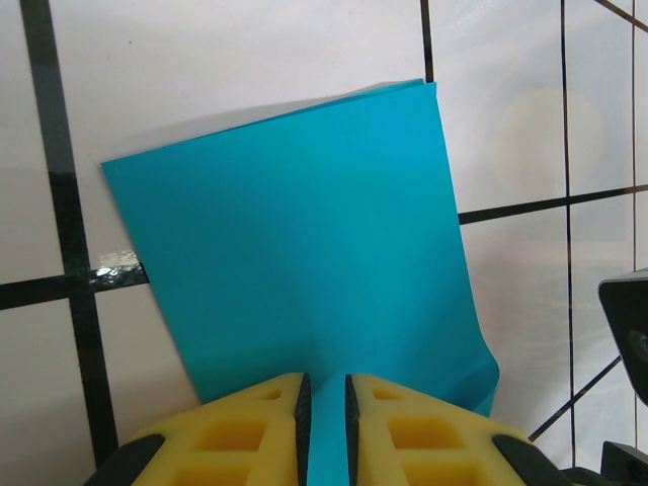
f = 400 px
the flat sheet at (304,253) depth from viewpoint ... 0.096 m
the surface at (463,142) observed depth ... 0.134 m
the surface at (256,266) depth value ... 0.088 m
